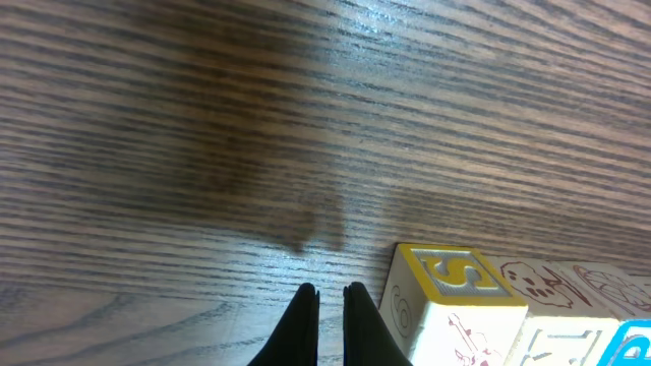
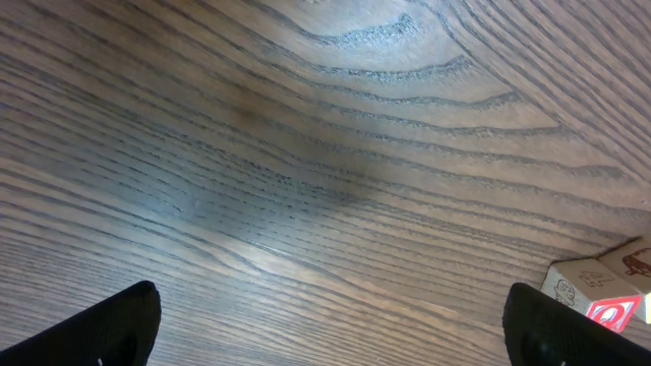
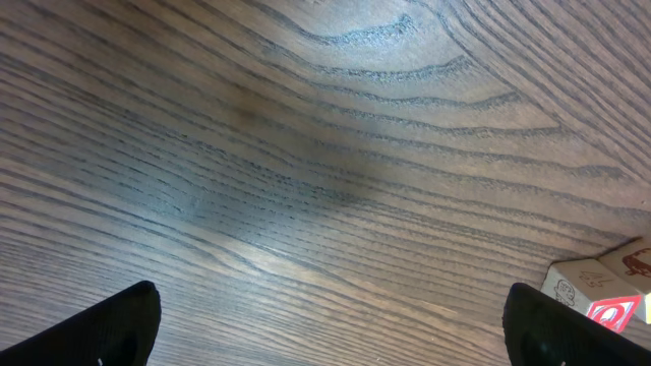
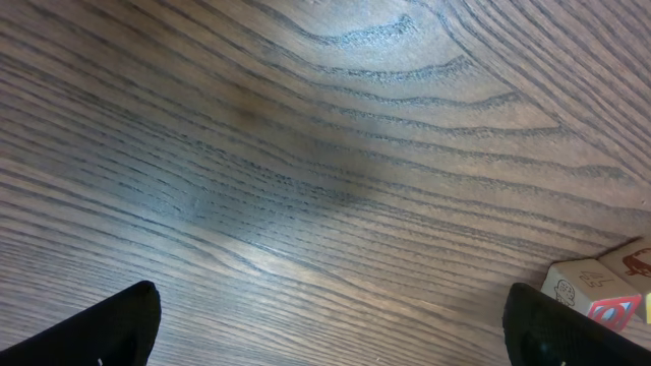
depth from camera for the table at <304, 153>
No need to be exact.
Approximately 0.15 meters
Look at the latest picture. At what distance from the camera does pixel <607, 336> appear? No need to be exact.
Approximately 0.07 meters
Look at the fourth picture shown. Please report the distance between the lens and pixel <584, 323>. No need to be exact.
Approximately 0.07 meters
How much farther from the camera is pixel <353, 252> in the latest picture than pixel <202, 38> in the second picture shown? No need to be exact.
0.05 meters
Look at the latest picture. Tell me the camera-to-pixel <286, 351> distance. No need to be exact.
Approximately 0.20 meters
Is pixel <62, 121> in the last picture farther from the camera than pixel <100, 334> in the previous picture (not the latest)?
Yes
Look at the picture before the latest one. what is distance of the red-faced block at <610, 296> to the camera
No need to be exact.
Approximately 0.17 meters
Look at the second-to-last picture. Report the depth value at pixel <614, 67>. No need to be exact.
Approximately 0.15 meters
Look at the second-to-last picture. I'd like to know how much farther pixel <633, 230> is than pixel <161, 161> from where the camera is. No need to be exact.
Approximately 0.06 meters
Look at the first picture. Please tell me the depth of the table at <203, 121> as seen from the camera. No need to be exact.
Approximately 0.09 meters
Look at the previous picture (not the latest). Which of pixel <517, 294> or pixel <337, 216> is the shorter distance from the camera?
Pixel <517, 294>
